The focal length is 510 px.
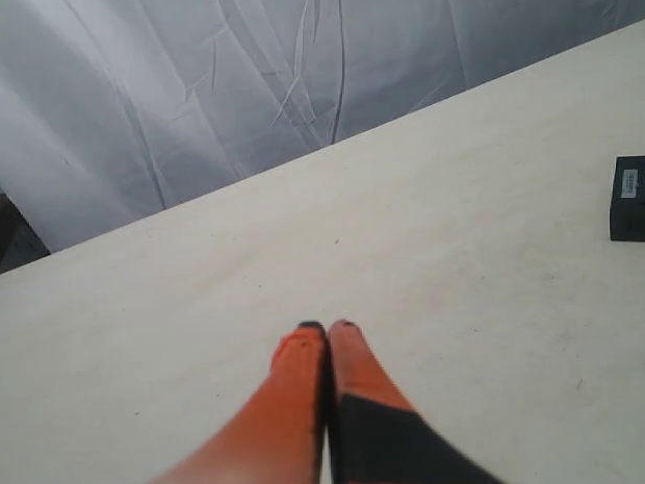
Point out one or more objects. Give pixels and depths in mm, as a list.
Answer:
- box (636,198): 376 mm

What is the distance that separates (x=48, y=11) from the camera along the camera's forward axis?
2.157 feet

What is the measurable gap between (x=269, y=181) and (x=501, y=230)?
328 millimetres

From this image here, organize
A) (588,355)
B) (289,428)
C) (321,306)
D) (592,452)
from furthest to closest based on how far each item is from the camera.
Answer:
(321,306) > (588,355) > (592,452) > (289,428)

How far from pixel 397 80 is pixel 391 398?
78.8cm

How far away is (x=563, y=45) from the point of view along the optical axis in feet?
2.733

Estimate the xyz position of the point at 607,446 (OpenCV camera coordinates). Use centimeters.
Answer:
(14.5, 10.4, 26.8)

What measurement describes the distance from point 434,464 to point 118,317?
0.493 m

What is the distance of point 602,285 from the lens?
0.354 m

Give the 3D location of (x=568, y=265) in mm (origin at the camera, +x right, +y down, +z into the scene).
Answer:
(180, 17, 378)

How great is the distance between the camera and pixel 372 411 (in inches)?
3.19

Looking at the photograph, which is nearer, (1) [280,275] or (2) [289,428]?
(2) [289,428]

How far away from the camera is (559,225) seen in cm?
41.8

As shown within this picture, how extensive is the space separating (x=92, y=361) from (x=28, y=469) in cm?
10.2

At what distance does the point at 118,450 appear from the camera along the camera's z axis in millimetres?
368

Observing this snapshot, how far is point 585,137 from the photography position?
0.516 metres

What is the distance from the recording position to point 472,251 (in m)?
0.425

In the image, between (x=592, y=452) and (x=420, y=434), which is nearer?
(x=420, y=434)
